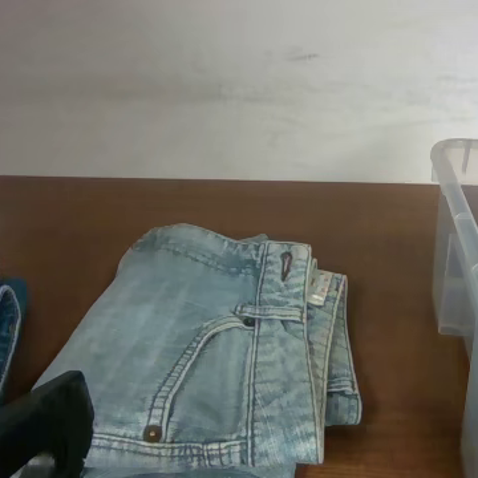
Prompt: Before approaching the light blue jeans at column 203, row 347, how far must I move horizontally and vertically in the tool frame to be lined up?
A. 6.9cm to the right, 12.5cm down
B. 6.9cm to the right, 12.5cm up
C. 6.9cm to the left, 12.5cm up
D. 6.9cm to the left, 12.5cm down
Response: D. 6.9cm to the left, 12.5cm down

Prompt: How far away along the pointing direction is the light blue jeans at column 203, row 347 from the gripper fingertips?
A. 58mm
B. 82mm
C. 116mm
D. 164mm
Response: D. 164mm

